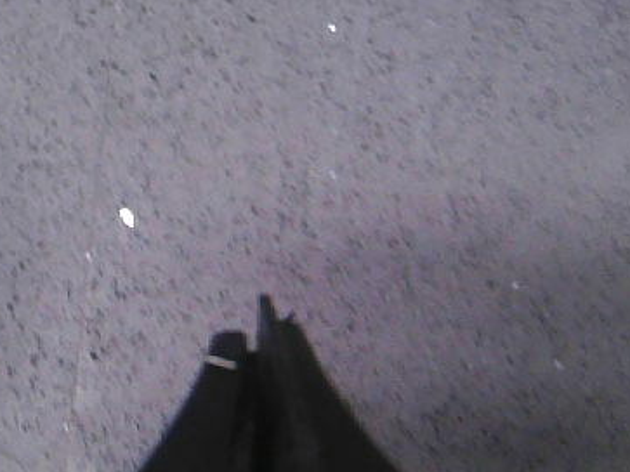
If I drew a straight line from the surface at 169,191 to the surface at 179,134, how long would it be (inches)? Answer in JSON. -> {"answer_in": 1}
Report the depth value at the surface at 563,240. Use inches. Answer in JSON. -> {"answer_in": 13}
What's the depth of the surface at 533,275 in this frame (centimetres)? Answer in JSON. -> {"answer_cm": 34}
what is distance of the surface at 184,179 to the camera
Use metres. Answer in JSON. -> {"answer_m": 0.34}
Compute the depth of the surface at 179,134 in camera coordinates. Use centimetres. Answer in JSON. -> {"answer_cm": 35}
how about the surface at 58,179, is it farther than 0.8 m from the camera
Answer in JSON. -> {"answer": false}
